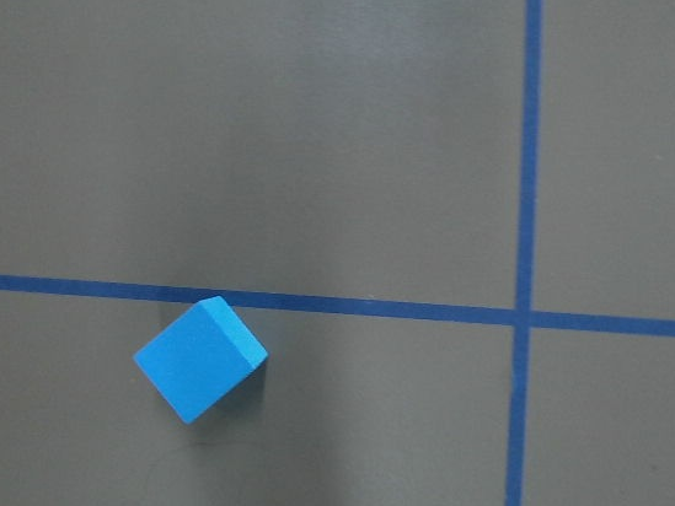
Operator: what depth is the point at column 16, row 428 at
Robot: 14.3 in
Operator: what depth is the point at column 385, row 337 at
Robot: 14.1 in
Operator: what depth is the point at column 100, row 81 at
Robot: 14.4 in
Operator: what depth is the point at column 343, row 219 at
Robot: 14.2 in
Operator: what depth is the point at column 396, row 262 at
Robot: 14.1 in
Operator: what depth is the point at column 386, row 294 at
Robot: 14.1 in
